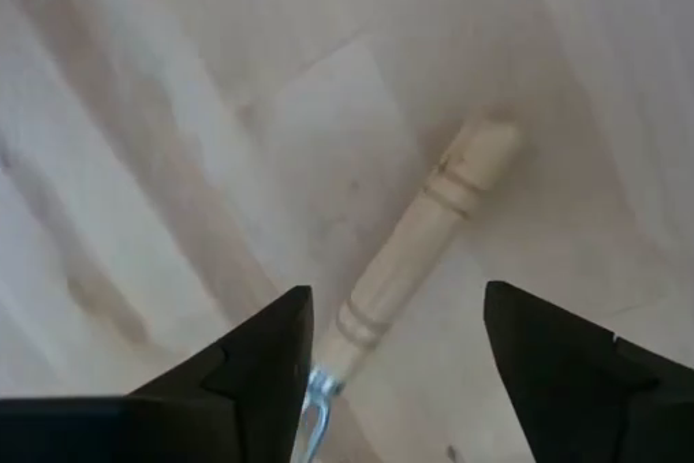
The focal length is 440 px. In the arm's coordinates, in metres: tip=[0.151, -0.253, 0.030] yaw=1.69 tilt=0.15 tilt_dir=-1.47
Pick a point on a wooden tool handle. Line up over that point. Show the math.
Wooden tool handle: pixel (422, 239)
Going straight down, the gripper lands at: (401, 252)
Offset right in the picture: about 0.006 m
Offset up in the picture: about 0.004 m
Picture right, in the arm's axes = (cos(yaw), sin(yaw)) = (cos(1.69), sin(1.69)) = (-0.119, 0.993)
Picture up, in the arm's axes = (-sin(yaw), cos(yaw)) = (-0.993, -0.119)
Move = offset right * picture right + offset up * picture up = 0.006 * (-0.119, 0.993) + 0.004 * (-0.993, -0.119) = (-0.005, 0.005) m
Target = tip + move = (0.151, -0.253) + (-0.005, 0.005) = (0.146, -0.248) m
Length of the move = sqrt((-0.005)^2 + 0.005^2) = 0.007 m
Lined up before the move (within 0.02 m)? 0.007 < 0.02, so yes
